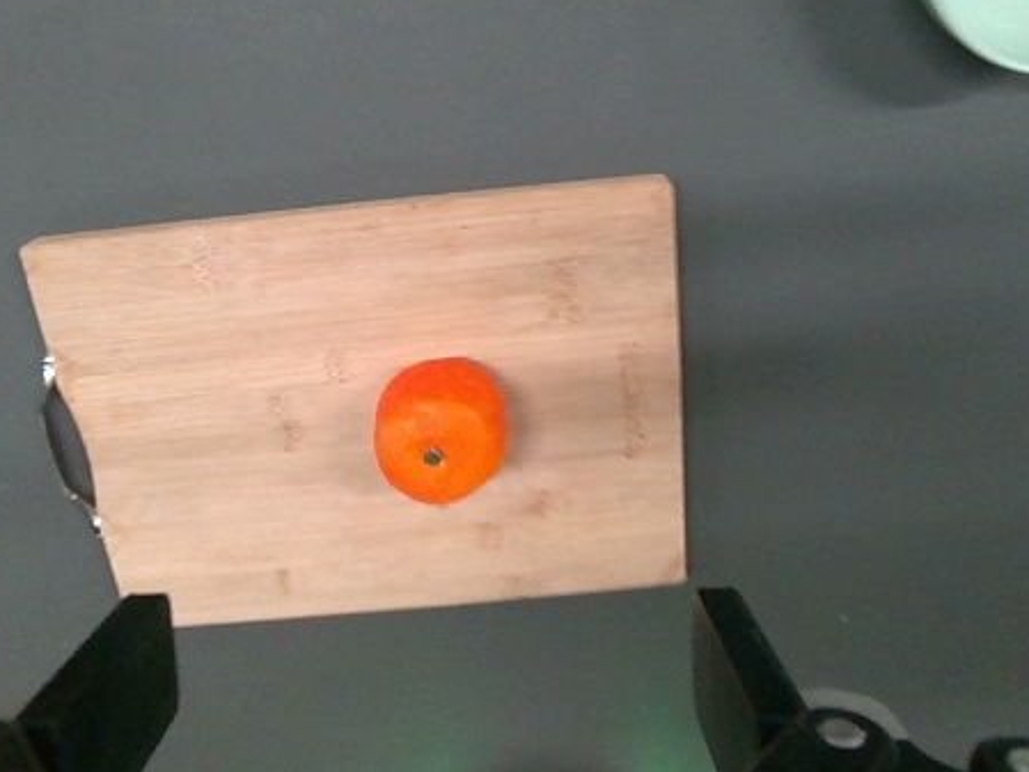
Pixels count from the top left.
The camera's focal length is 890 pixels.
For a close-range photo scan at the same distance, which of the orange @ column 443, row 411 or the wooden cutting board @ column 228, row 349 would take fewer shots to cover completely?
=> the orange
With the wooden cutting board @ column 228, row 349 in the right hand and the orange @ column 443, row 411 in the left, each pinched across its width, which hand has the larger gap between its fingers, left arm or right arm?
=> right arm
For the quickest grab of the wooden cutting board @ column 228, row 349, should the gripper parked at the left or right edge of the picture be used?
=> left
